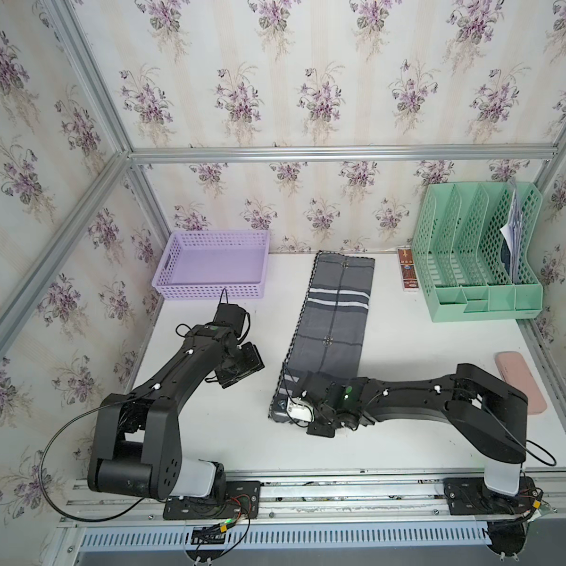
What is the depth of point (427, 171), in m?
1.055
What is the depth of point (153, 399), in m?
0.456
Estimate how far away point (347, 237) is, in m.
1.229
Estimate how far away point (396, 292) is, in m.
1.126
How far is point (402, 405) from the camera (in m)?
0.547
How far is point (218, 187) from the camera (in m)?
1.072
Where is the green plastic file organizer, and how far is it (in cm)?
(477, 249), 109.0 cm
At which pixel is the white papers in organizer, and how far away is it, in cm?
(511, 233), 93.8 cm
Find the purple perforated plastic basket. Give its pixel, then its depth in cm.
(204, 261), 123.5 cm
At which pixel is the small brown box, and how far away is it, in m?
(411, 280), 1.144 m
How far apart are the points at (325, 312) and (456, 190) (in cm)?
54.2
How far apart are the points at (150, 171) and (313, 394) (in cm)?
81.8
